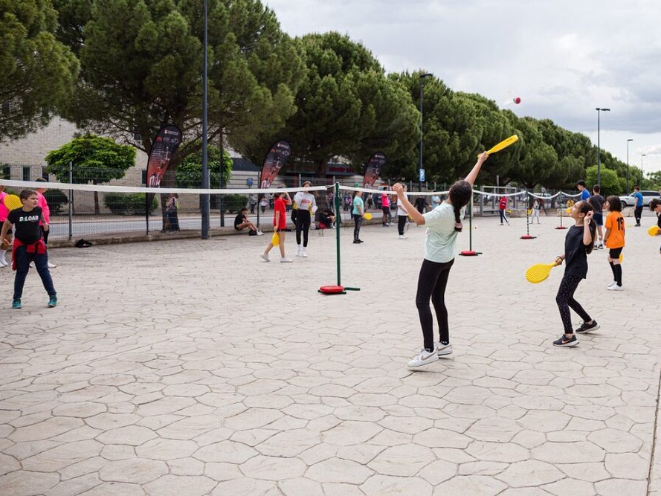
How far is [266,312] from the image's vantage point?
851cm

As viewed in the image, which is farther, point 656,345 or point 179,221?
point 179,221

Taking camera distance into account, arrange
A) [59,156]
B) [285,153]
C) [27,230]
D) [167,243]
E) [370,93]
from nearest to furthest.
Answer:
[27,230], [167,243], [285,153], [370,93], [59,156]

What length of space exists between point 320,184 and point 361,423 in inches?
965

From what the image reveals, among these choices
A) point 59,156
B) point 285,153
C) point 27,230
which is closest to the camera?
point 27,230

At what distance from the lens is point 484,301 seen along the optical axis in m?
9.29

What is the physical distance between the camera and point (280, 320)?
7.99 metres

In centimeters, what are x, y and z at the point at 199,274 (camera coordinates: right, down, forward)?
(-269, 54, 1289)

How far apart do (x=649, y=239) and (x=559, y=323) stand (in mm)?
17066

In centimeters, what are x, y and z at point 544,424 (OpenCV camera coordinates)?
(150, 123, 432)

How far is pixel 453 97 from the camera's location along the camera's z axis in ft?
152

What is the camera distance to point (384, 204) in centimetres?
3171

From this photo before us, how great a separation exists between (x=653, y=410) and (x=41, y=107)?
1855cm

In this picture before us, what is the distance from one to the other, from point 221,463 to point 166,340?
3.38 m

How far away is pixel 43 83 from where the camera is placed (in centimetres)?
1755

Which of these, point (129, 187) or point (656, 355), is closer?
point (656, 355)

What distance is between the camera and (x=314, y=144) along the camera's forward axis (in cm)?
3347

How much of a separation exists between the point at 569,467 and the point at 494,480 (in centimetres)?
51

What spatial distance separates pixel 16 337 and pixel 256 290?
13.6ft

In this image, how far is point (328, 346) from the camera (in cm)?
659

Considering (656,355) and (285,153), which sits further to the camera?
(285,153)

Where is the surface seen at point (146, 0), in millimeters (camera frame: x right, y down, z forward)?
(-6635, -8950, 22708)

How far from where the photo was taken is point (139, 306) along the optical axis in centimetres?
904
